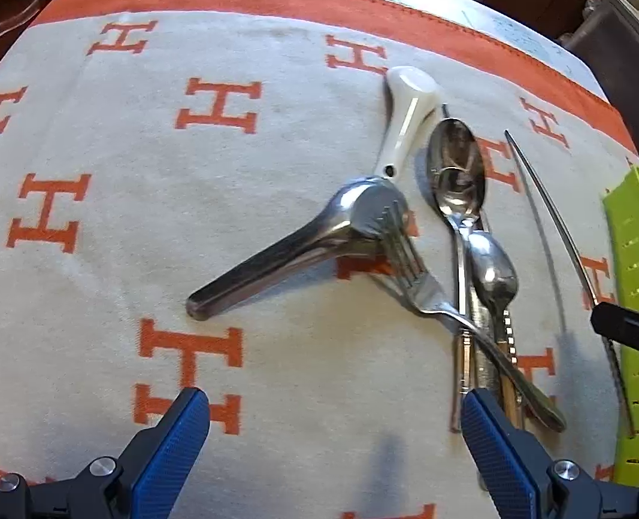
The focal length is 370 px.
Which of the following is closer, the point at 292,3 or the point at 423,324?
the point at 423,324

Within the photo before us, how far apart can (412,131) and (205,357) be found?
165mm

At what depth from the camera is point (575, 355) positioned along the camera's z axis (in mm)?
186

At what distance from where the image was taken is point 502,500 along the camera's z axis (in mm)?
71

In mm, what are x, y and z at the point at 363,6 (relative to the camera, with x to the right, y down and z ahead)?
(36, -228, 272)

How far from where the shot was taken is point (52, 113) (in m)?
0.174

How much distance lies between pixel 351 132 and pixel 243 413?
161mm

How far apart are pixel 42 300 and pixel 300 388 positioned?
0.424ft

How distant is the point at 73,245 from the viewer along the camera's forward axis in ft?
0.493

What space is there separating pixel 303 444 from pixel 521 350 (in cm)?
12.9

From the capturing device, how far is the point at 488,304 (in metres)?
0.177

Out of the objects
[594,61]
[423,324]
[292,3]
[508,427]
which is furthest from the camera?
[594,61]

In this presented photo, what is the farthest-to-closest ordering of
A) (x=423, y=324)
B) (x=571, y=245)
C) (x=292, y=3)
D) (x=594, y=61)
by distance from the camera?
(x=594, y=61) > (x=292, y=3) > (x=571, y=245) > (x=423, y=324)

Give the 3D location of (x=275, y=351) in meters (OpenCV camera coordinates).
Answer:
(-0.019, 0.039, 0.153)

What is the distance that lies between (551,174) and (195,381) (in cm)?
27.8

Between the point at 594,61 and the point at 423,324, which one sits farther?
the point at 594,61

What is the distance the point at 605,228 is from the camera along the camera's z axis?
23.8 cm

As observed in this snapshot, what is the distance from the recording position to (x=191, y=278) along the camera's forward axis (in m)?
0.157

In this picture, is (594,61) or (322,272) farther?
(594,61)

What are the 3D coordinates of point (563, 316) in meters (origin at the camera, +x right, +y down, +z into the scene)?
(0.154, 0.033, 0.194)

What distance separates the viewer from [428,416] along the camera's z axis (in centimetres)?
15.5

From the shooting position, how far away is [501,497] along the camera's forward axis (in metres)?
0.072

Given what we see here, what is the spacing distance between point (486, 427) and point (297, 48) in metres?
0.250
